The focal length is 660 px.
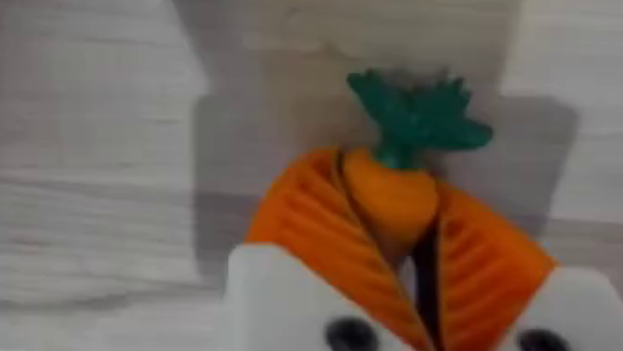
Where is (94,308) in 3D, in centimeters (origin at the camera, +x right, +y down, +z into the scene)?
(-7.1, 4.3, 20.9)

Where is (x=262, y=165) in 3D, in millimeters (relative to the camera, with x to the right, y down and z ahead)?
(-14, -3, 192)

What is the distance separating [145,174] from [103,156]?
0.014 meters

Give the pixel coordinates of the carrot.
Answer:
(397, 174)

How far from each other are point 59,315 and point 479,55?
15.0 cm

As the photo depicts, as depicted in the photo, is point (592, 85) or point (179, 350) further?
point (179, 350)

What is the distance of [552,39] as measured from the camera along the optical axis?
7.29 inches

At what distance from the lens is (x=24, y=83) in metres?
0.179

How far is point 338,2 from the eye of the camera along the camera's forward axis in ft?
0.564

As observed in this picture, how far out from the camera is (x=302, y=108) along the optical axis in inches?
7.25

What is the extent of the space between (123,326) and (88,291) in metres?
0.019

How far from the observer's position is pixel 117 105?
18.4 cm

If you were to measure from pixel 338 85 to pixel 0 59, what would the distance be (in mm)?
93

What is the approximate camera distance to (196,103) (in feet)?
0.603

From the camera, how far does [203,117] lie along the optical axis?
186 mm

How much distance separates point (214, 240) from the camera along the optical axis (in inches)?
7.88

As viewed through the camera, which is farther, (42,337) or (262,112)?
(42,337)
